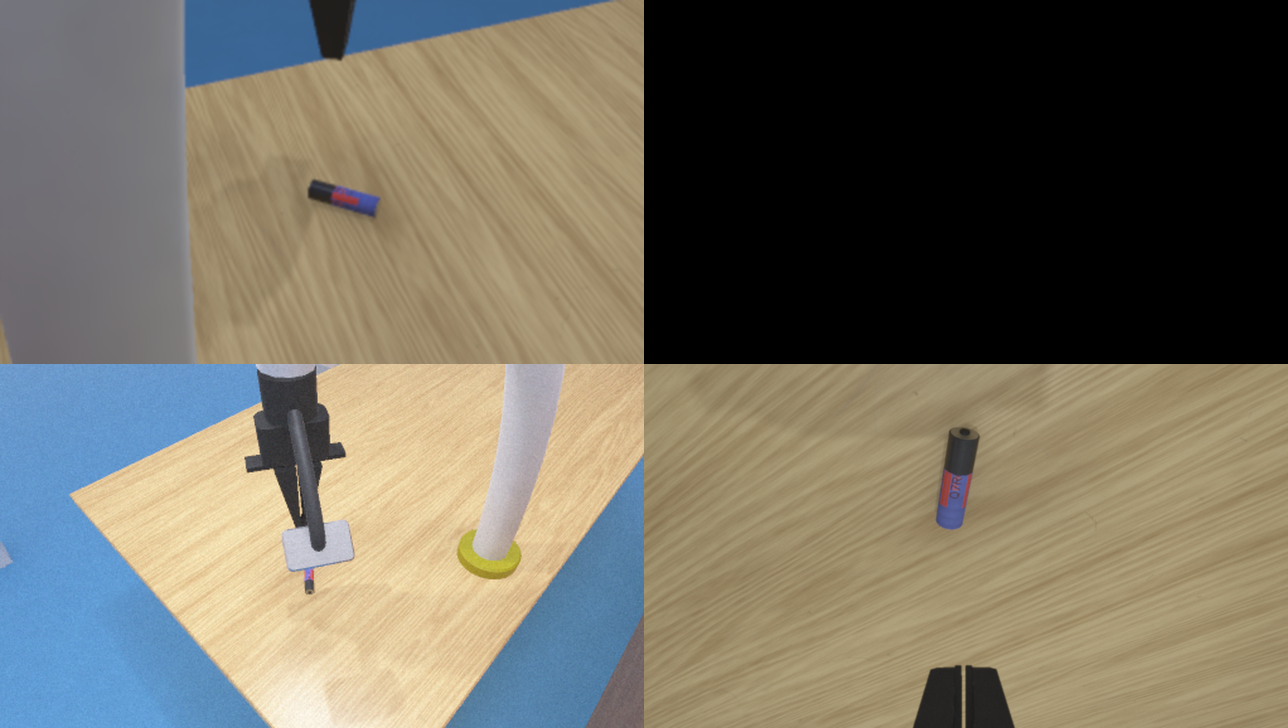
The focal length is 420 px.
The battery at column 957, row 477 sits 19.7 centimetres from the camera.
From where the picture was taken, point column 1211, row 402 is about 19.1 centimetres away.
The battery at column 957, row 477 lies at a distance from point column 832, row 405 of about 6.5 centimetres.
Relative to the camera, point column 832, row 405 sits at a depth of 18.9 centimetres.
Point column 846, row 459 appears at a camera distance of 20.5 centimetres.
Depth-wise, point column 1059, row 652 exceeds point column 820, row 510 by 8.2 centimetres.
Looking at point column 660, row 495 and point column 983, row 628, the one further back is point column 983, row 628.
